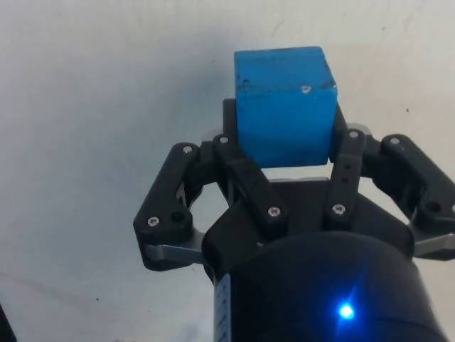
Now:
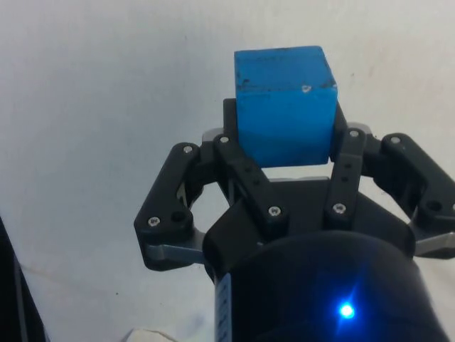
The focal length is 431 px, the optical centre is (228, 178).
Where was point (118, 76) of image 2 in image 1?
[93, 27]
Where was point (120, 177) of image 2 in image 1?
[98, 158]
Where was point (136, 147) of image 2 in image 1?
[116, 120]
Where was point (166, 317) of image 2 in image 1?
[153, 327]
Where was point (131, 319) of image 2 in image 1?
[113, 329]
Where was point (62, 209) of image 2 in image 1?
[30, 196]
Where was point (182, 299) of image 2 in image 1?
[172, 307]
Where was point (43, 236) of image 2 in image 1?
[8, 229]
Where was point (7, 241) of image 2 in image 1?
out of view
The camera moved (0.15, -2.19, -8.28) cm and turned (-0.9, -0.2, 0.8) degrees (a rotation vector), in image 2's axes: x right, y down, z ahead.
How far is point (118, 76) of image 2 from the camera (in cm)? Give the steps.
Same point in image 1: (93, 27)
Lens distortion: small
Without the rotation = (93, 27) rotated by (0.9, 0.2, -0.8) degrees = (92, 21)
Parallax in y = 21 - 76 = -55 px
Pixels from centre = 21 - 178 = -157 px
Depth = (focal length × move down - pixels from centre × move ahead) / parallax = (431 × (-2.19) - (-157) × (-8.28)) / (-55) = (-943.89 - 1299.96) / (-55) = -2243.85 / (-55) = 40.8 cm
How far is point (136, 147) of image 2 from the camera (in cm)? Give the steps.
Same point in image 1: (116, 120)
Lens distortion: small
Without the rotation = (116, 120) rotated by (0.9, 0.2, -0.8) degrees = (117, 115)
Parallax in y = 115 - 147 = -32 px
Pixels from centre = 115 - 178 = -63 px
Depth = (focal length × move down - pixels from centre × move ahead) / parallax = (431 × (-2.19) - (-63) × (-8.28)) / (-32) = (-943.89 - 521.64) / (-32) = -1465.53 / (-32) = 45.8 cm
